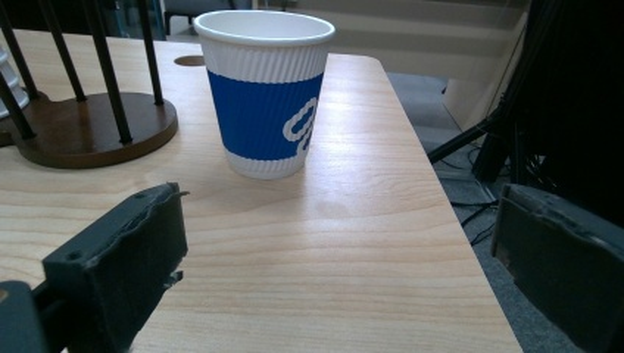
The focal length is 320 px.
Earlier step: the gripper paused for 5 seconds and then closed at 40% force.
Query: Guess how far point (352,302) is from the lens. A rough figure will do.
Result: around 6 inches
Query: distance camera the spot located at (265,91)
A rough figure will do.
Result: around 7 inches
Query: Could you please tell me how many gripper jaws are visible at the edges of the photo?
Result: Two gripper jaws are visible.
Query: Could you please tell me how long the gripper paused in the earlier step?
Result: 5 seconds
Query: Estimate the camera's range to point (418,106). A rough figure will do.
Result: around 83 inches
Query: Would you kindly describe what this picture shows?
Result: A blue and white ribbed paper cup stands on a light wooden table beside a dark-brown round stand with black rods, with two dark gripper jaws in the foreground.
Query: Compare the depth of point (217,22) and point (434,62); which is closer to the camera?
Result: point (217,22)
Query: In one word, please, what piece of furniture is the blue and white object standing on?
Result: Table
